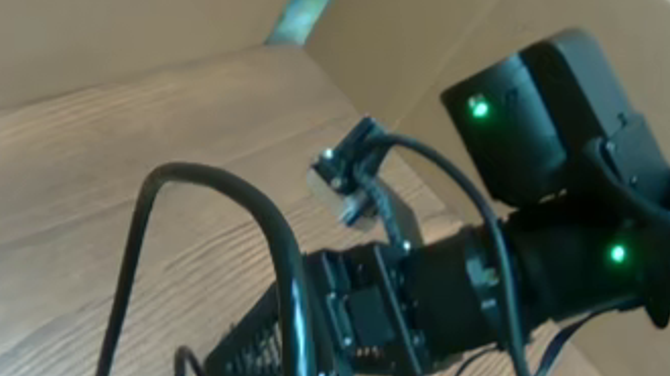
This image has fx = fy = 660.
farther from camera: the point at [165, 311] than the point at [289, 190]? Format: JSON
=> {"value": false}
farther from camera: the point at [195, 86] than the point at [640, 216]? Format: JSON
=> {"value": true}
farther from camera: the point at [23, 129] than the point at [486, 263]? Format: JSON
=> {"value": true}
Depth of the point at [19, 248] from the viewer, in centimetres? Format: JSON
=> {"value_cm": 64.3}
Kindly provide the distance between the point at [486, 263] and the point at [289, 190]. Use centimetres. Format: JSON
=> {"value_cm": 58.9}
